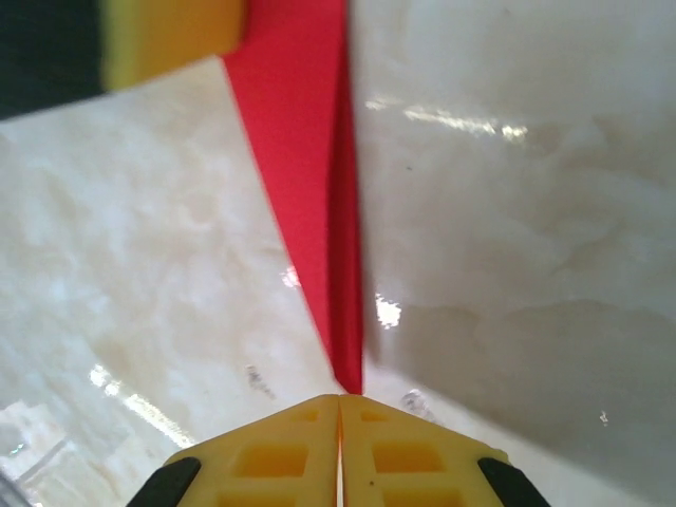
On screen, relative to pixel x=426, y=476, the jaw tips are higher.
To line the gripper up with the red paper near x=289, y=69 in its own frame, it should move 0.011 meters left and 0.070 meters up.
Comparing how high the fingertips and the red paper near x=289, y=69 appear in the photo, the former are lower.
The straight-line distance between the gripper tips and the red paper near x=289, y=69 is 0.078 meters.
